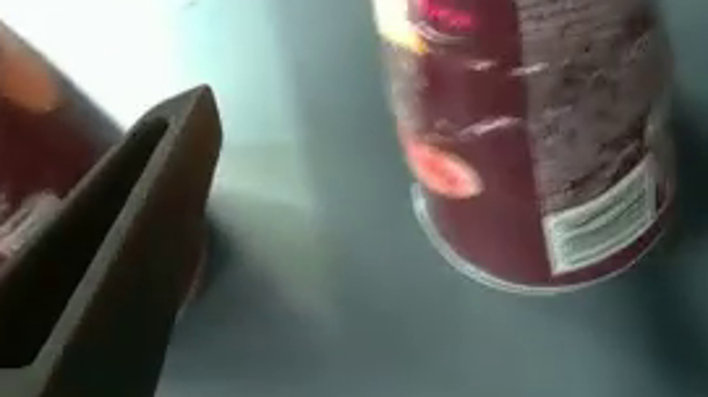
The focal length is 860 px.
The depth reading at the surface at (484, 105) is 0.142 m.
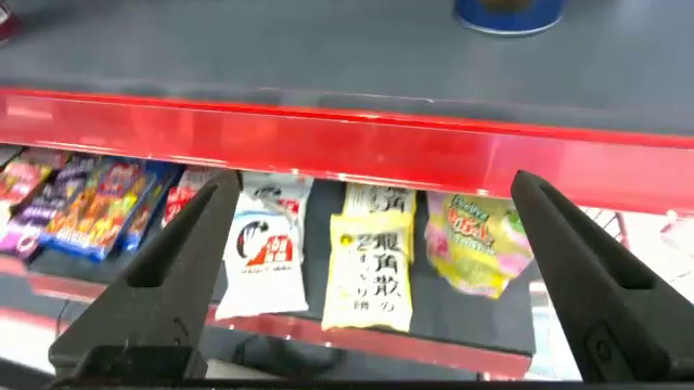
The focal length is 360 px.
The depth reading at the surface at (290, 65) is 0.225 m.
